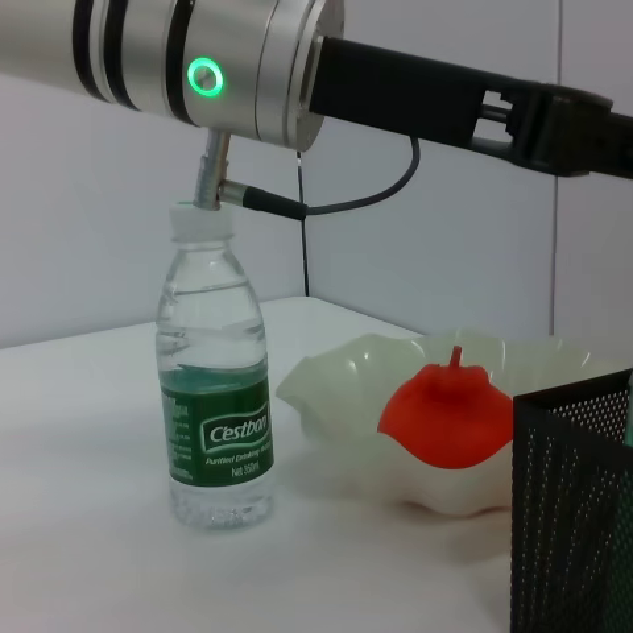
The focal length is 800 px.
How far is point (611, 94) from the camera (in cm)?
54.3
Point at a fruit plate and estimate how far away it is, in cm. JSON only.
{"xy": [335, 396], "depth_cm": 53.9}
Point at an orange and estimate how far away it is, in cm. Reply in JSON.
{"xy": [446, 414], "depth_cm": 44.6}
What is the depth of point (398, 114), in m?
0.282
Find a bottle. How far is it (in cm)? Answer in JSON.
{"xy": [212, 396], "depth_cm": 41.4}
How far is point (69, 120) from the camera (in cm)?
80.3
